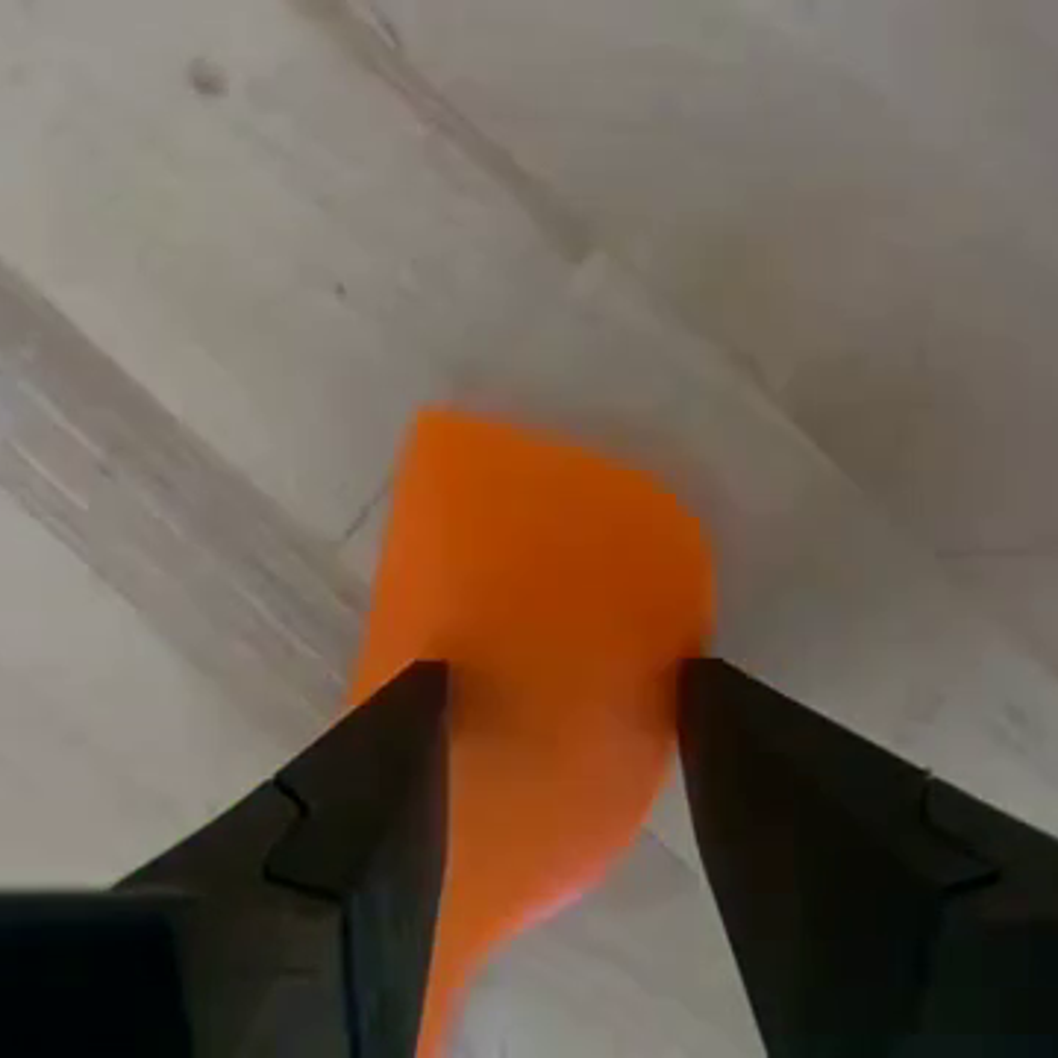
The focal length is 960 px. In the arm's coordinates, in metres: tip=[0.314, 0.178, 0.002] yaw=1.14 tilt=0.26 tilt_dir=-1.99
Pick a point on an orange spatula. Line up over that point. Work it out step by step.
Orange spatula: at (545, 562)
Spot straight below the gripper: (561, 694)
Error right in the image ~ -0.002 m
Error up in the image ~ 0.018 m
Image right, in the arm's axes = (cos(yaw), sin(yaw)) = (cos(1.14), sin(1.14)) = (0.418, 0.909)
Image up, in the arm's axes = (-sin(yaw), cos(yaw)) = (-0.909, 0.418)
Move = error right * image right + error up * image up = -0.002 * (0.418, 0.909) + 0.018 * (-0.909, 0.418) = (-0.017, 0.006) m
New position = tip + move = (0.314, 0.178) + (-0.017, 0.006) = (0.297, 0.184) m
Distance to move = sqrt((-0.017)**2 + 0.006**2) = 0.018 m
Lined up before the move (within 0.02 m)? 0.018 < 0.02, so yes
